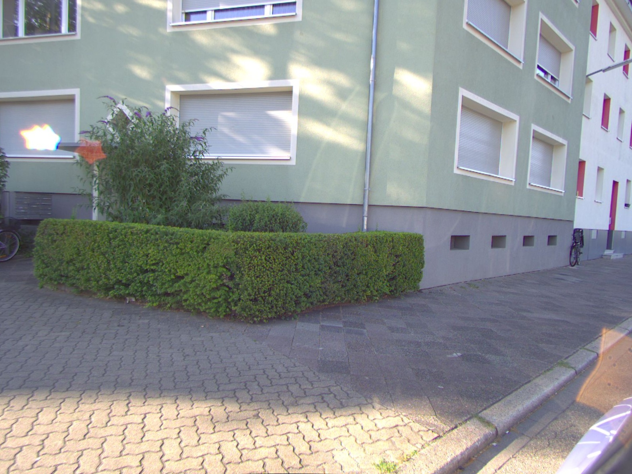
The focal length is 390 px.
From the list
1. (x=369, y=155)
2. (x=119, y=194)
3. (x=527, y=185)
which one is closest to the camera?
(x=119, y=194)

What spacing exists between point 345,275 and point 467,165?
4962 millimetres

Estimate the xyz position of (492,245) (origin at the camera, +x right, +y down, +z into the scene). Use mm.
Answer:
(4322, 208, 9960)

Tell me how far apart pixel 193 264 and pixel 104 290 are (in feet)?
4.84

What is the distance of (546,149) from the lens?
1281 cm

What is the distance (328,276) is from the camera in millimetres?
5692

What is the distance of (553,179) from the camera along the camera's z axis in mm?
13458

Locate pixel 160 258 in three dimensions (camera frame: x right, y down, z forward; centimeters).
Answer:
(-202, 27, 496)

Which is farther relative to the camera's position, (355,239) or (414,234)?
(414,234)

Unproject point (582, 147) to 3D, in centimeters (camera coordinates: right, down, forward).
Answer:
(915, -298, 1414)

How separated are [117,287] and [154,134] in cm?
239

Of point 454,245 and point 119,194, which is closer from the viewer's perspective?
point 119,194

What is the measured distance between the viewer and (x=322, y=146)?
8106 millimetres

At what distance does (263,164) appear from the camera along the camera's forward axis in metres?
8.38

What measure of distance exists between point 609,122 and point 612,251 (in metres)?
5.72

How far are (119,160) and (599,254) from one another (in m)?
19.7

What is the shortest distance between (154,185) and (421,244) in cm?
478

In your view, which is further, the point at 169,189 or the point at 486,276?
the point at 486,276

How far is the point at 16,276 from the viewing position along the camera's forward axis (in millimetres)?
6332

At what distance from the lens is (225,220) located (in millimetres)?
6239

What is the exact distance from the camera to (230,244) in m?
4.76

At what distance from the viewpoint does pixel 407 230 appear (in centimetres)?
770

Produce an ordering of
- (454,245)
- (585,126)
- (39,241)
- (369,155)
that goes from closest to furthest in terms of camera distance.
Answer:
(39,241) < (369,155) < (454,245) < (585,126)
